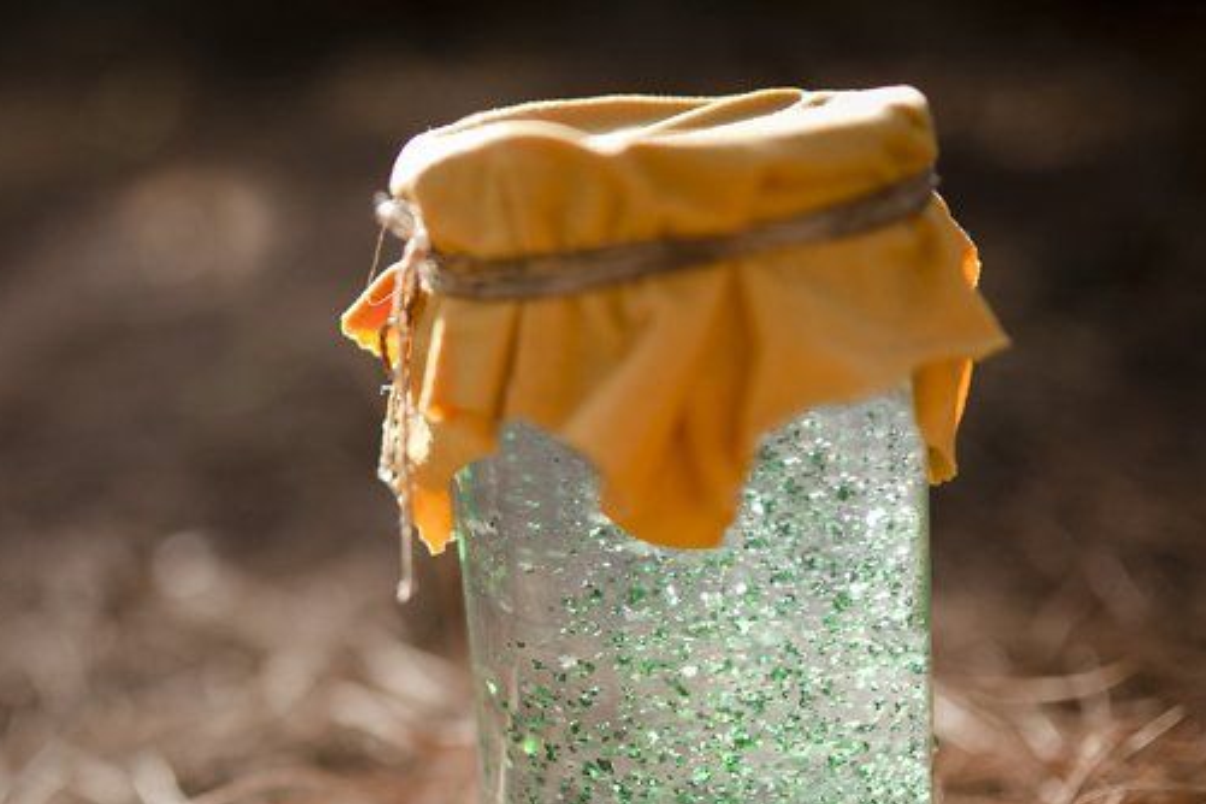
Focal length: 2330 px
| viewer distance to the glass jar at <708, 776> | 35 centimetres |
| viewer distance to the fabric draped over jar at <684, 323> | 32 centimetres |
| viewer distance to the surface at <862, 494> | 35 centimetres |
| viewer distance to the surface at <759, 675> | 35 centimetres |
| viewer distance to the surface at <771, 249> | 32 centimetres |
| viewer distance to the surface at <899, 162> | 33 centimetres |
